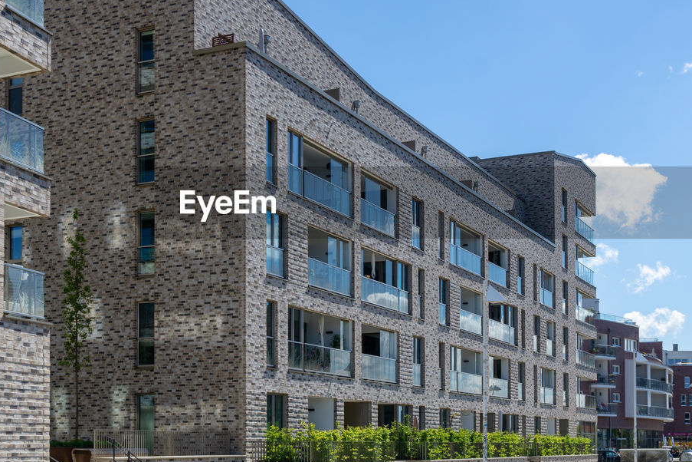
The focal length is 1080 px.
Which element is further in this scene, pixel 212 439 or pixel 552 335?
pixel 552 335

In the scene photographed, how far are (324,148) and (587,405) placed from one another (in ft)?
121

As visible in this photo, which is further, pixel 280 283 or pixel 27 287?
pixel 280 283

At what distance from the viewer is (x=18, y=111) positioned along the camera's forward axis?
105 feet

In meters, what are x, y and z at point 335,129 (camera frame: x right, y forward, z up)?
(-0.34, 33.72, 3.18)

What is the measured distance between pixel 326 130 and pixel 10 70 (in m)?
13.2

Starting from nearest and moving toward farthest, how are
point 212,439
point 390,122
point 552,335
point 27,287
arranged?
1. point 27,287
2. point 212,439
3. point 390,122
4. point 552,335

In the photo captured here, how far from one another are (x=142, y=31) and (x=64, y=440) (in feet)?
37.6

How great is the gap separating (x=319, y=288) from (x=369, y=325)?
3953 millimetres

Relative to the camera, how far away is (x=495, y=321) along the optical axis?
1914 inches

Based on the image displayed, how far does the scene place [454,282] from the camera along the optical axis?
43557 millimetres

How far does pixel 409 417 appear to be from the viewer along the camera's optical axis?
125 feet

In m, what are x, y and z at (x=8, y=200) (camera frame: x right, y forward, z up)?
(-6.11, 19.30, 0.55)

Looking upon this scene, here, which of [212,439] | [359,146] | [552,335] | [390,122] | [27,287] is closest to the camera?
[27,287]

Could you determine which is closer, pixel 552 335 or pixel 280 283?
pixel 280 283

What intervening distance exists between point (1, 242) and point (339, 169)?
16.9 m

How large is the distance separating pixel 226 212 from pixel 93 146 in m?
4.79

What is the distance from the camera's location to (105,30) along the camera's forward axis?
30.5 metres

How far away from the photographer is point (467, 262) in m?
45.2

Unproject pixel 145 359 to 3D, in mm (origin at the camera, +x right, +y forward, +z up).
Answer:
(-5378, 28928, -3452)

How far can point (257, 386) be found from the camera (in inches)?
1112

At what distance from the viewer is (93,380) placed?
2940 centimetres

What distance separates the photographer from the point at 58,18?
3116cm
